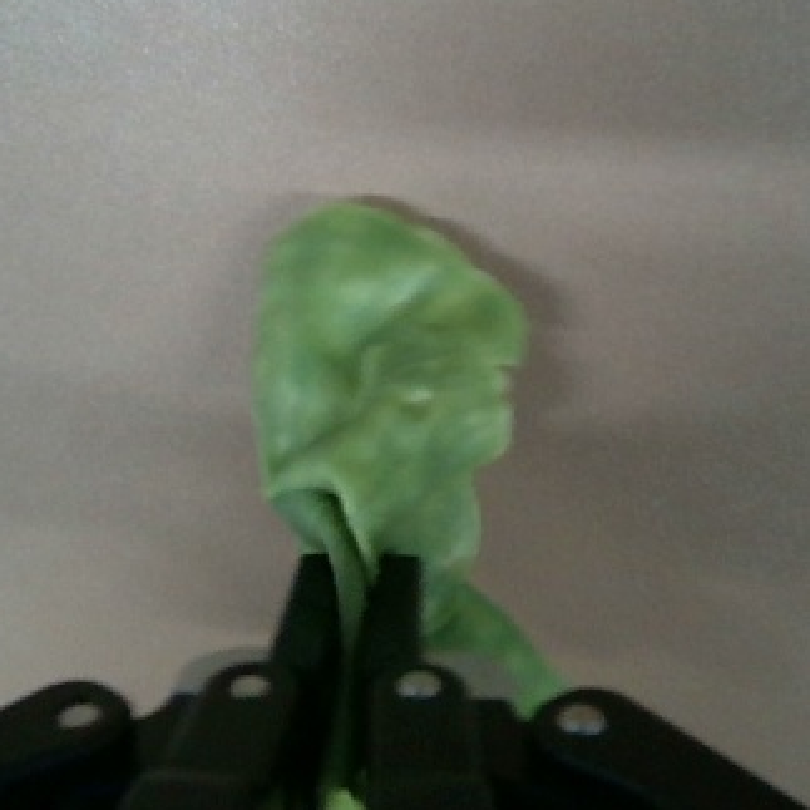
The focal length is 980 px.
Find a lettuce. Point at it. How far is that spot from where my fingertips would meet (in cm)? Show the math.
Where the fingertips would meet: at (358, 641), depth ≈ 16.4 cm
Lettuce: at (379, 377), depth ≈ 16.9 cm
Forward = object depth - fingertip depth = 16.9 - 16.4 = 0.5 cm
Right of the fingertips ≈ 0.4 cm
Down from the fingertips ≈ -4.4 cm
Total distance = sqrt(forward^2 + right^2 + down^2) = sqrt(0.5^2 + 0.4^2 + (-4.4)^2) = 4.4 cm
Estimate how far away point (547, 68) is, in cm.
18.2
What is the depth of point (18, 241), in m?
0.195
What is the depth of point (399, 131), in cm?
18.6
